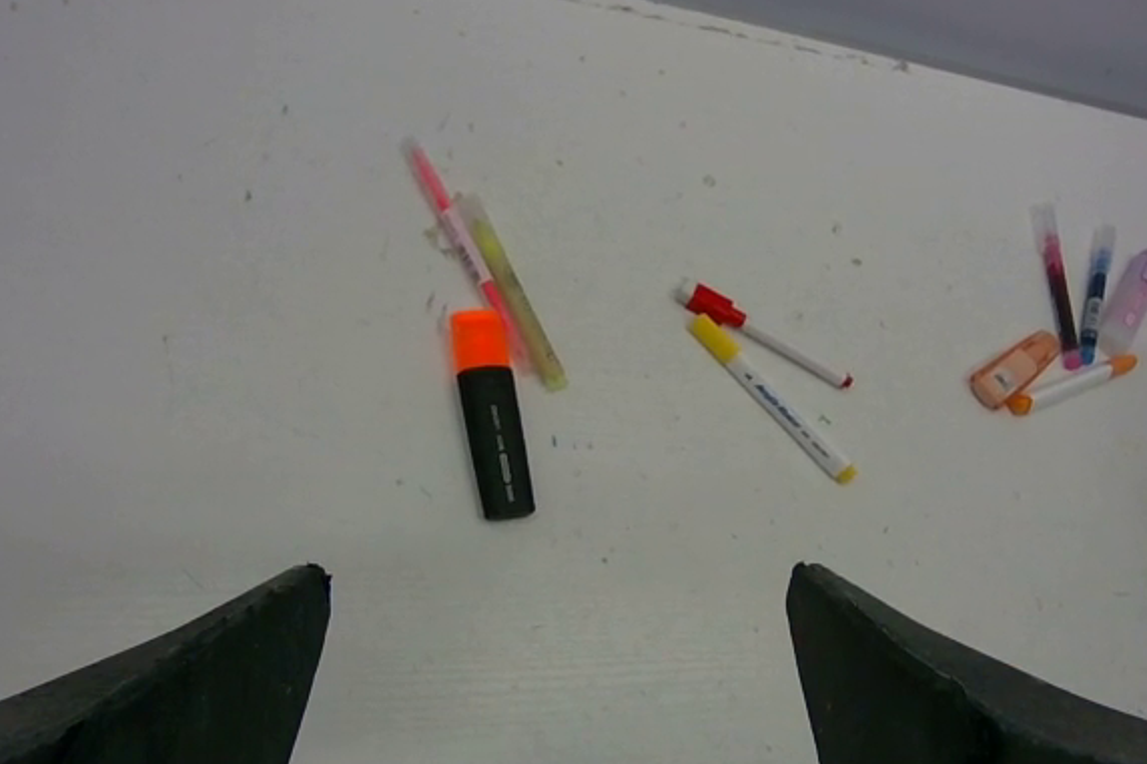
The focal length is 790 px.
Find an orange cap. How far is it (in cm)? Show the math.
Pixel: (480, 333)
Endpoints: (455, 342), (507, 337)
Size in the image = sqrt((507 - 455)^2 + (342 - 337)^2) = 52 px
Actual size ≈ 2.5 cm
Depth = focal length * actual size / size in the image = 790 * 2.5 / 52 = 38.0 cm
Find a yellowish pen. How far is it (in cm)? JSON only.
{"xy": [538, 343], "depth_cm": 40.0}
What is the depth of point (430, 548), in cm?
34.9
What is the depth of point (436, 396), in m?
0.38
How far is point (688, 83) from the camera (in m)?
0.53
